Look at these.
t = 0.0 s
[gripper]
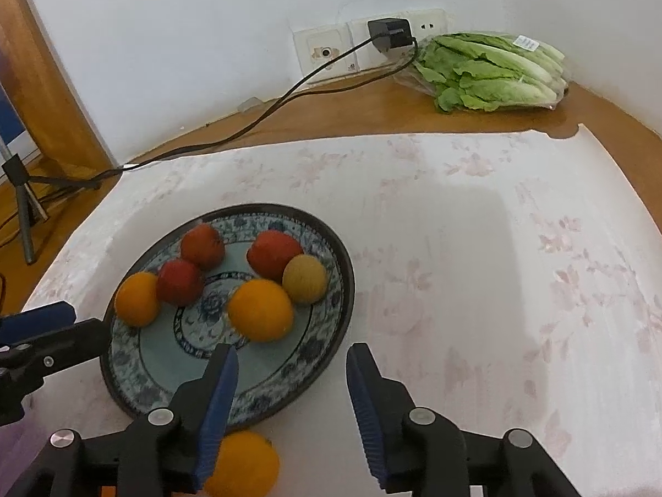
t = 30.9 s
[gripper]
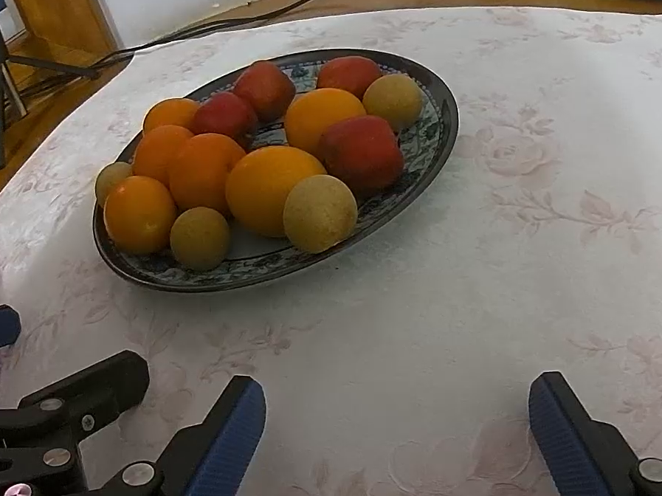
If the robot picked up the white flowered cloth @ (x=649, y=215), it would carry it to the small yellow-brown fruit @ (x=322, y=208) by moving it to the left in the frame.
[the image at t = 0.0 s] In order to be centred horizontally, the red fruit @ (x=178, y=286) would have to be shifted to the right.
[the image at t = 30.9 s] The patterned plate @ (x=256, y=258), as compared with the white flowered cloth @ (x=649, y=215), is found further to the left in the image.
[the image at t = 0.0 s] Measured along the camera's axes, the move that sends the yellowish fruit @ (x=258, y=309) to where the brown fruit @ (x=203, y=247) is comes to 0.043 m left, 0.036 m up and 0.050 m forward.
